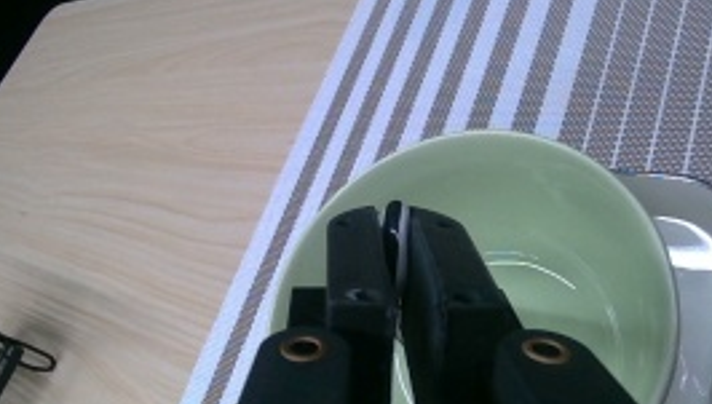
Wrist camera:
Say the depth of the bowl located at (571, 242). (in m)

I'd estimate 0.194 m.

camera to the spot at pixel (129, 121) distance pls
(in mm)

Close to 458 mm.

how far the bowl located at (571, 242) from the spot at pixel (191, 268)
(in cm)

~22.2 cm

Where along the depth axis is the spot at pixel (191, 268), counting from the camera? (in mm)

337 mm, roughly.

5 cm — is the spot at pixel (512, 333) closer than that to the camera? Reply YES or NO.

NO

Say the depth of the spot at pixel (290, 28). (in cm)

That's 40.8 cm.

